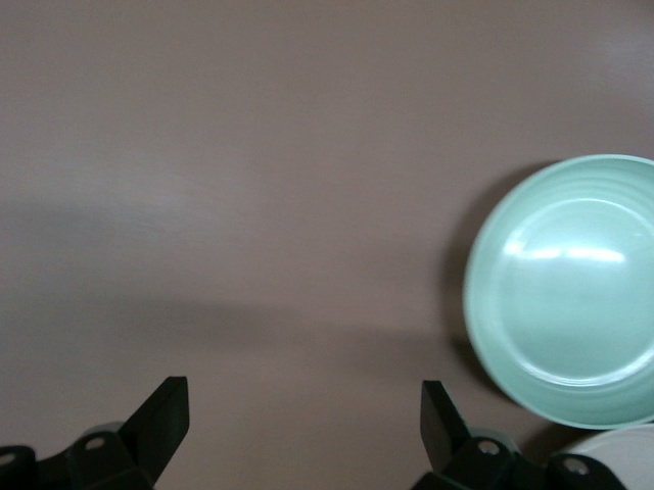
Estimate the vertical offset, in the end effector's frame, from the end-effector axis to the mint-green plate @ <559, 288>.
Go 21 mm up.

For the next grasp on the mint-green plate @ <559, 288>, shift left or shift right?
Should be right.

